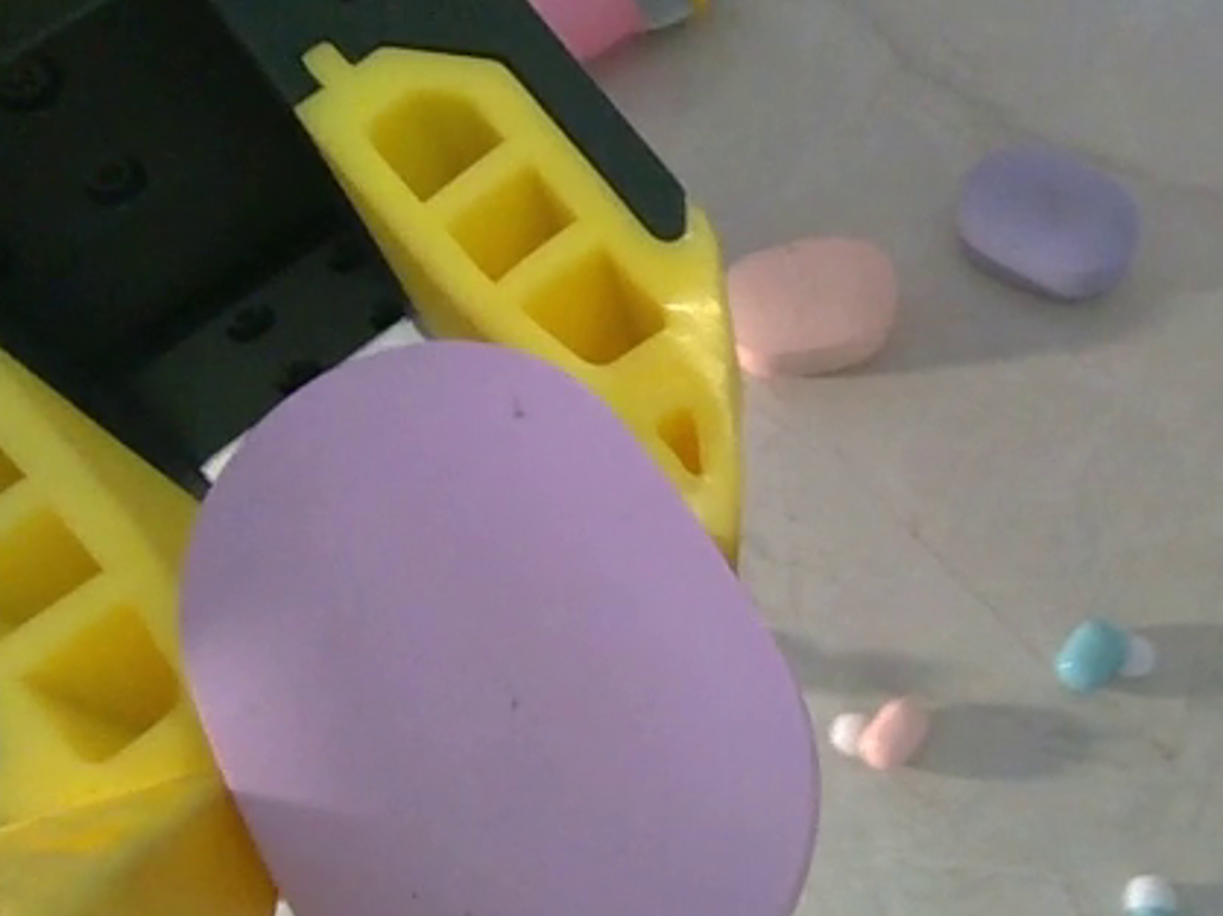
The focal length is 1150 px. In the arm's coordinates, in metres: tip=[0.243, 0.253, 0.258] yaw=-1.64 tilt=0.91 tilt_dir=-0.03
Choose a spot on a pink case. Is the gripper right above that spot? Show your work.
Pink case: pixel (808, 302)
Where the gripper would land: (780, 832)
Error right in the picture ≈ 0.000 m
Error up in the picture ≈ 0.179 m
Picture right, in the arm's axes = (cos(yaw), sin(yaw)) = (cos(-1.64), sin(-1.64)) = (-0.069, -0.998)
Picture up, in the arm's axes = (-sin(yaw), cos(yaw)) = (0.998, -0.069)
Move = error right * picture right + error up * picture up = 0.000 * (-0.069, -0.998) + 0.179 * (0.998, -0.069) = (0.179, -0.012) m
Goal = tip + move = (0.243, 0.253) + (0.179, -0.012) = (0.422, 0.241) m
Distance to move = sqrt(0.179^2 + (-0.012)^2) = 0.179 m
Lined up (within 0.02 m)? 0.179 >= 0.02, so no
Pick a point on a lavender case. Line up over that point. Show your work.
Lavender case: pixel (498, 703)
Where the gripper would land: (780, 832)
Error right in the picture ≈ -0.020 m
Error up in the picture ≈ 0.008 m
Picture right, in the arm's axes = (cos(yaw), sin(yaw)) = (cos(-1.64), sin(-1.64)) = (-0.069, -0.998)
Picture up, in the arm's axes = (-sin(yaw), cos(yaw)) = (0.998, -0.069)
Move = error right * picture right + error up * picture up = -0.020 * (-0.069, -0.998) + 0.008 * (0.998, -0.069) = (0.009, 0.019) m
Goal = tip + move = (0.243, 0.253) + (0.009, 0.019) = (0.252, 0.272) m
Distance to move = sqrt(0.009^2 + 0.019^2) = 0.021 m
Lined up before the move (within 0.02 m)? 0.021 >= 0.02, so no
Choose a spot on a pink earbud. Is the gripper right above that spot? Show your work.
Pink earbud: pixel (882, 733)
Where the gripper would land: (780, 832)
Error right in the picture ≈ 0.017 m
Error up in the picture ≈ 0.048 m
Picture right, in the arm's axes = (cos(yaw), sin(yaw)) = (cos(-1.64), sin(-1.64)) = (-0.069, -0.998)
Picture up, in the arm's axes = (-sin(yaw), cos(yaw)) = (0.998, -0.069)
Move = error right * picture right + error up * picture up = 0.017 * (-0.069, -0.998) + 0.048 * (0.998, -0.069) = (0.047, -0.020) m
Goal = tip + move = (0.243, 0.253) + (0.047, -0.020) = (0.290, 0.233) m
Distance to move = sqrt(0.047^2 + (-0.020)^2) = 0.051 m
Lined up (within 0.02 m)? 0.051 >= 0.02, so no
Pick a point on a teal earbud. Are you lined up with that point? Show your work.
Teal earbud: pixel (1095, 651)
Where the gripper would land: (780, 832)
Error right in the picture ≈ 0.077 m
Error up in the picture ≈ 0.069 m
Picture right, in the arm's axes = (cos(yaw), sin(yaw)) = (cos(-1.64), sin(-1.64)) = (-0.069, -0.998)
Picture up, in the arm's axes = (-sin(yaw), cos(yaw)) = (0.998, -0.069)
Move = error right * picture right + error up * picture up = 0.077 * (-0.069, -0.998) + 0.069 * (0.998, -0.069) = (0.064, -0.082) m
Goal = tip + move = (0.243, 0.253) + (0.064, -0.082) = (0.307, 0.171) m
Distance to move = sqrt(0.064^2 + (-0.082)^2) = 0.104 m
Lined up (within 0.02 m)? 0.104 >= 0.02, so no
